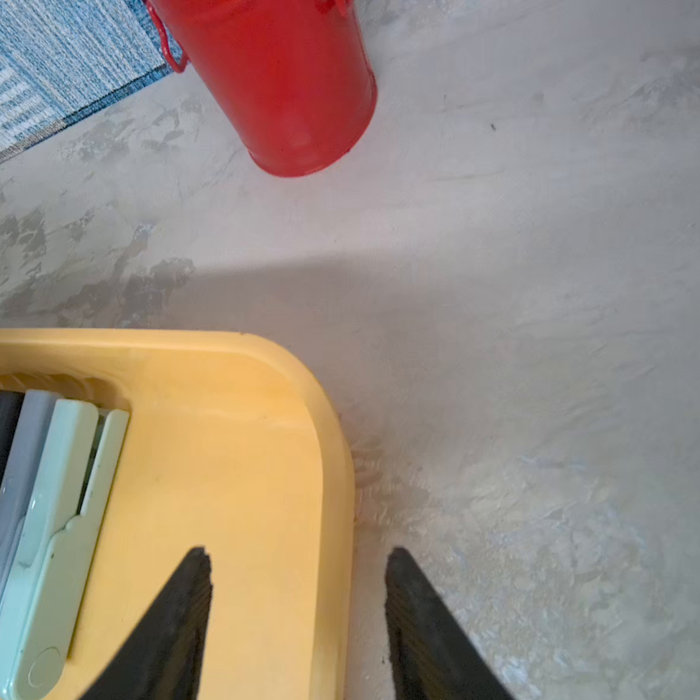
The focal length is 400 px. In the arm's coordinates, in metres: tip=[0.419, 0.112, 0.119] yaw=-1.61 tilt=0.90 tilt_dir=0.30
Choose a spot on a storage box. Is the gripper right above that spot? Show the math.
Storage box: pixel (290, 431)
Going straight down, the gripper lands at: (385, 552)
Gap right in the image ≈ -0.045 m
Gap up in the image ≈ 0.052 m
Image right, in the arm's axes = (cos(yaw), sin(yaw)) = (cos(-1.61), sin(-1.61)) = (-0.039, -0.999)
Image up, in the arm's axes = (-sin(yaw), cos(yaw)) = (0.999, -0.039)
Move = gap right × image right + gap up × image up = -0.045 × (-0.039, -0.999) + 0.052 × (0.999, -0.039) = (0.054, 0.043) m
Goal = tip + move = (0.419, 0.112) + (0.054, 0.043) = (0.473, 0.155) m
Length of the move = √(0.054² + 0.043²) = 0.069 m
Lined up (within 0.02 m)? 0.069 ≥ 0.02, so no
